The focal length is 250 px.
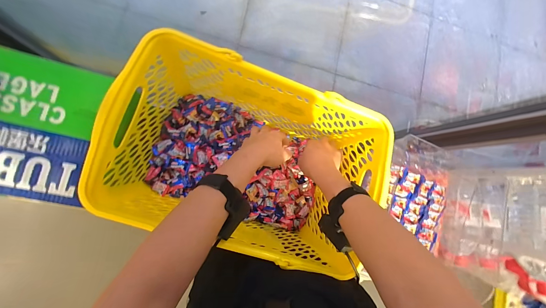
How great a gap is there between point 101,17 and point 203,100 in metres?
0.977

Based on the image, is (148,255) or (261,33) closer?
(148,255)

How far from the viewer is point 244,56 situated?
1.362 meters

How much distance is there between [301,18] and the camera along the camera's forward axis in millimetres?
1455

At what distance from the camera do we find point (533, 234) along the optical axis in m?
0.742

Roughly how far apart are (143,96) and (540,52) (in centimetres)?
252.9

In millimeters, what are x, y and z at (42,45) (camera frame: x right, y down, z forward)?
(-758, -355, 808)

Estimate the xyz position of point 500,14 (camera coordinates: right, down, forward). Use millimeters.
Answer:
(1578, -966, 1707)

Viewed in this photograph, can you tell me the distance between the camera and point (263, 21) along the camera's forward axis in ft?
4.600

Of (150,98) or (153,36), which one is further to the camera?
(150,98)

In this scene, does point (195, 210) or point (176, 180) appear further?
point (176, 180)

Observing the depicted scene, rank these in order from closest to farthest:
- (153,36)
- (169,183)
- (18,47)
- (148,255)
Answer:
(148,255), (153,36), (169,183), (18,47)

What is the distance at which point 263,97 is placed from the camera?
510 millimetres

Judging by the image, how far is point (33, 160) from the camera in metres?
0.372

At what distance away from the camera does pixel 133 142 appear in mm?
439

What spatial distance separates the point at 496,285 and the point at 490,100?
0.872 metres

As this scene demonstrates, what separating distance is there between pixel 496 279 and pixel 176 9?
6.733 ft

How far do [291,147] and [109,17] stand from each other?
117.4 centimetres

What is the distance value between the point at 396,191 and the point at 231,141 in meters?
0.424

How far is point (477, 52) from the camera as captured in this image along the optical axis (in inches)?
64.37

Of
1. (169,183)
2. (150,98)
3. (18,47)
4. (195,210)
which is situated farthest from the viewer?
(18,47)

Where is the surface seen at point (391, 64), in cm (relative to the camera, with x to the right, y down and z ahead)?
(73.8, -55.6, 152.6)

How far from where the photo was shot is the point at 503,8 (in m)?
1.714
